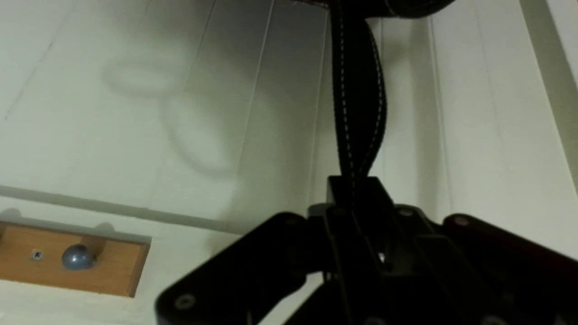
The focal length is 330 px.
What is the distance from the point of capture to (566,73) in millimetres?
473

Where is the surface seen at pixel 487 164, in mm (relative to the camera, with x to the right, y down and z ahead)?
(253, 0, 429)

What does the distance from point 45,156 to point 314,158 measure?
0.28 metres

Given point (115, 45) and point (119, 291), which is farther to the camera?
point (115, 45)

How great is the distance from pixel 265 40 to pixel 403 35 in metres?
0.21

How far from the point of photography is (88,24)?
1.319ft

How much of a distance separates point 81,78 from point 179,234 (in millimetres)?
219

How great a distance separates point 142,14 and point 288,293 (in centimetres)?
43.0

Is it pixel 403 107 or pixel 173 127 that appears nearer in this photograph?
pixel 173 127

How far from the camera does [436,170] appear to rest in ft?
1.35

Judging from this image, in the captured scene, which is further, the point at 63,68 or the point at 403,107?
the point at 403,107

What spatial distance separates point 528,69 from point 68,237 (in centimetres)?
63.5

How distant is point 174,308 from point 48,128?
0.36 meters

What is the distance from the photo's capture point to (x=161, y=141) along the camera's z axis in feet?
1.19

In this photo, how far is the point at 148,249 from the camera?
298 mm

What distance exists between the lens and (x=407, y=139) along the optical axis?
42.4cm

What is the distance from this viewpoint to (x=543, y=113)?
478 mm

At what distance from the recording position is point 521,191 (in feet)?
1.38

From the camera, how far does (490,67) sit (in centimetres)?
50.1

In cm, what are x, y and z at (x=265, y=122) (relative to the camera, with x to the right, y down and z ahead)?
(-3.1, -5.0, 39.5)

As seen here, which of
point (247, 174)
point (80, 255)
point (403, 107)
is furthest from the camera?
point (403, 107)

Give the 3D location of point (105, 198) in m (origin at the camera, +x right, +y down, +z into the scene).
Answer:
(-0.185, 0.034, 0.330)

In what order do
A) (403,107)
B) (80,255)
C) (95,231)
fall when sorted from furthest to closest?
(403,107) → (95,231) → (80,255)
